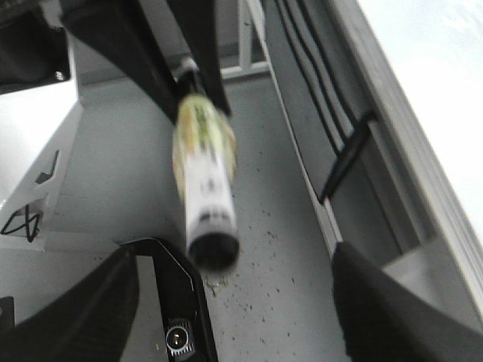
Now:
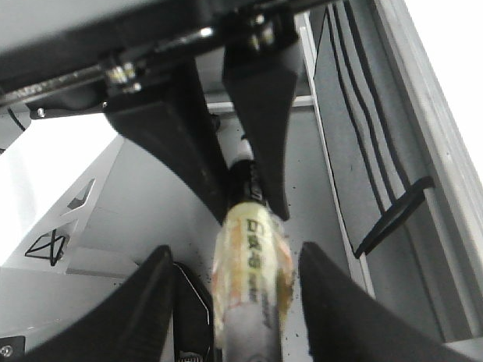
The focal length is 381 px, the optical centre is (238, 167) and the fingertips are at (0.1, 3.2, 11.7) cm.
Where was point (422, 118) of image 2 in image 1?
[355, 50]
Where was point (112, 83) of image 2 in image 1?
out of view
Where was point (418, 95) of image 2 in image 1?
[349, 30]
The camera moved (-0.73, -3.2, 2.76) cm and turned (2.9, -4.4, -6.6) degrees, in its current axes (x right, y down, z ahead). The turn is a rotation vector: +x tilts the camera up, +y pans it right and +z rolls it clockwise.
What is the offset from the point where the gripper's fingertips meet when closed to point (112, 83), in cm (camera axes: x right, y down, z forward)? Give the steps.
In image 1: out of view, so can't triangulate
Depth ≈ 10.3 cm
Right of the camera = (x − centre x) × depth ÷ focal length = (112 − 238) × 10.3 ÷ 381 = -3.4 cm
Down from the camera = (y − centre y) × depth ÷ focal length = (83 − 167) × 10.3 ÷ 381 = -2.3 cm
Offset = (right, down, depth) − fingertips = (-3.4, -2.3, 10.3) − (0.1, 3.2, 11.7) = (-3.5, -5.5, -1.4) cm
Between the fingers? no
